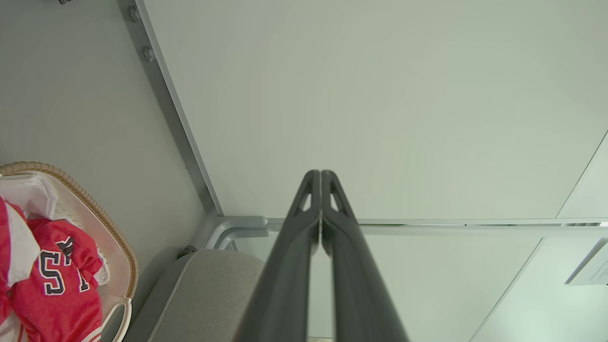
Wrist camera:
### When you look at this photo, can you tell me which of the two, the surface at 51,199 or the surface at 299,102, is positioned farther away from the camera that took it?
(a) the surface at 51,199
(b) the surface at 299,102
b

### Range to the surface at 426,157?
(a) 149 millimeters
(b) 693 millimeters
(c) 1496 millimeters
(d) 321 millimeters
b

### Which lies at a shorter distance from the camera: the surface at 442,44 or the surface at 513,244?
(a) the surface at 513,244
(b) the surface at 442,44
b

### how far away is the surface at 45,150 from the camera in this shot
(a) 457 millimeters
(b) 128 millimeters
(c) 242 millimeters
a

### distance from camera to the surface at 567,114?
(a) 565 millimeters
(b) 919 millimeters
(c) 1494 millimeters
a

### Between the surface at 51,199 and the surface at 299,102, what's the distance?
(a) 294 millimeters
(b) 525 millimeters
b

